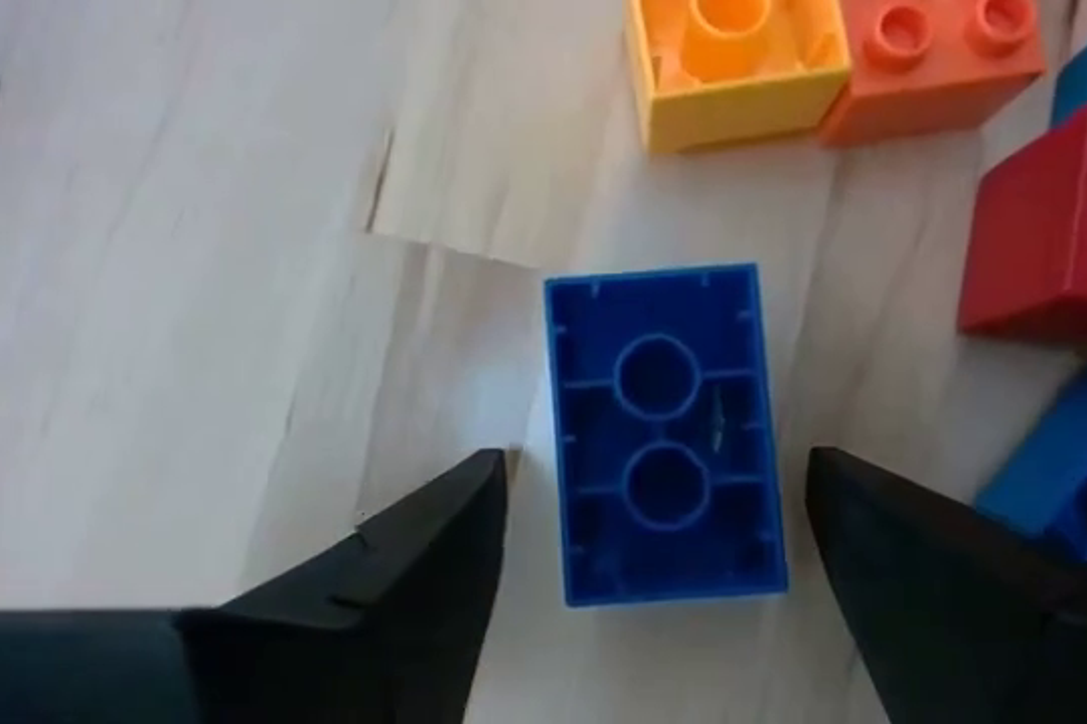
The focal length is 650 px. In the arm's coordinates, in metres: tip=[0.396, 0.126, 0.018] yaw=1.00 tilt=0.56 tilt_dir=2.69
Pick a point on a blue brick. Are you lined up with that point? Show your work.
Blue brick: at (669, 431)
Spot straight below the gripper: (655, 480)
Error right in the image ≈ 0.002 m
Error up in the image ≈ 0.007 m
Image right, in the arm's axes = (cos(yaw), sin(yaw)) = (cos(1.00), sin(1.00)) = (0.540, 0.841)
Image up, in the arm's axes = (-sin(yaw), cos(yaw)) = (-0.841, 0.540)
Move = error right * image right + error up * image up = 0.002 * (0.540, 0.841) + 0.007 * (-0.841, 0.540) = (-0.005, 0.005) m
Goal = tip + move = (0.396, 0.126) + (-0.005, 0.005) = (0.391, 0.131) m
Distance to move = sqrt((-0.005)^2 + 0.005^2) = 0.007 m
Lined up (within 0.02 m)? 0.007 < 0.02, so yes
